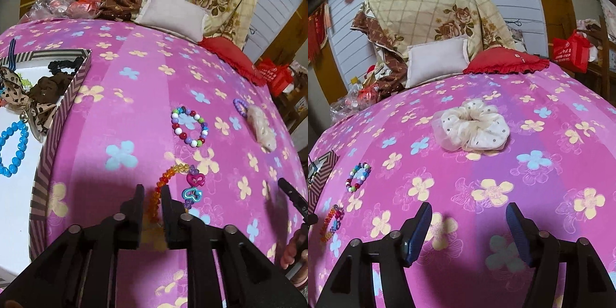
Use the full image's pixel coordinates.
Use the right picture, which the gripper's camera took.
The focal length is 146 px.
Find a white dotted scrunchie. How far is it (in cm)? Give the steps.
Position in the image: (472, 126)
Edges: (432, 128), (506, 122)
Span in pixels = sqrt((506 - 432)^2 + (128 - 122)^2) = 74 px
Actual span ≈ 11.1 cm
Distance = focal length * actual span / span in pixels = 146 * 11.1 / 74 = 21.9 cm
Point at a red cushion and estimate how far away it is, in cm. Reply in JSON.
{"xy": [508, 63], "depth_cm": 46.4}
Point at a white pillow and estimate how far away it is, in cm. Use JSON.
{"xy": [437, 61], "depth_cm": 68.8}
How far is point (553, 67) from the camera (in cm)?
44.3
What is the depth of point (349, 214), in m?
0.173
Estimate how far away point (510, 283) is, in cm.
9.3
